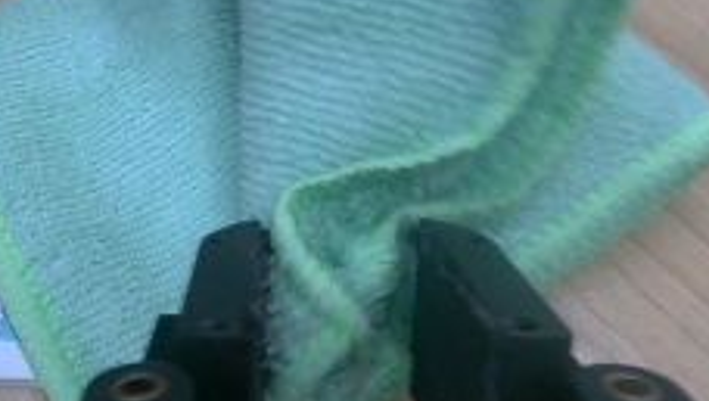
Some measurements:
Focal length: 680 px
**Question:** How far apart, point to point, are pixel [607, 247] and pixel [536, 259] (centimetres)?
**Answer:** 4.0 cm

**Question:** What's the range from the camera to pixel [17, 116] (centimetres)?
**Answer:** 14.4 cm

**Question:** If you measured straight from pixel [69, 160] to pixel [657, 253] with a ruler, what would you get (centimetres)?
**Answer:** 11.9 cm

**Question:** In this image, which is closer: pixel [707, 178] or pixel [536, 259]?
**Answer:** pixel [536, 259]

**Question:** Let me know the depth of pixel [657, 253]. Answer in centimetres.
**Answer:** 13.3 cm

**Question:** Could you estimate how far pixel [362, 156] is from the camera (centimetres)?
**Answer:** 9.9 cm

